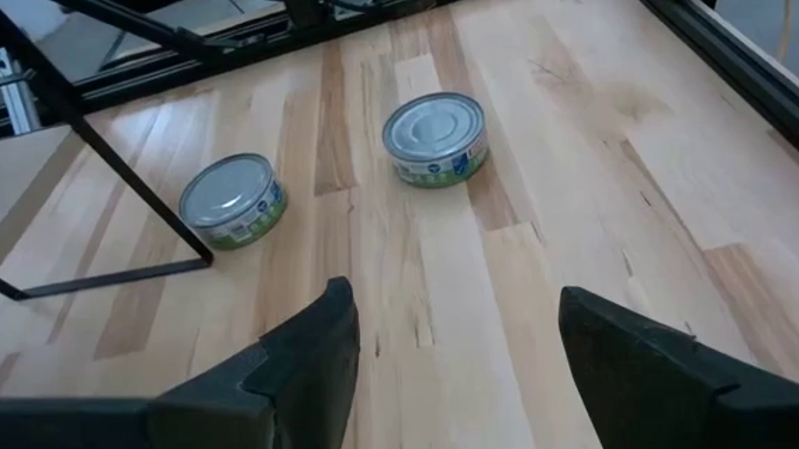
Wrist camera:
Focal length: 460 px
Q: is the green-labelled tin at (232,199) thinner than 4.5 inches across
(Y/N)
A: Y.
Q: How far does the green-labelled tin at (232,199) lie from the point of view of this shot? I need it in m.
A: 0.378 metres.
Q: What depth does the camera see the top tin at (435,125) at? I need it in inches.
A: 14.8 inches.
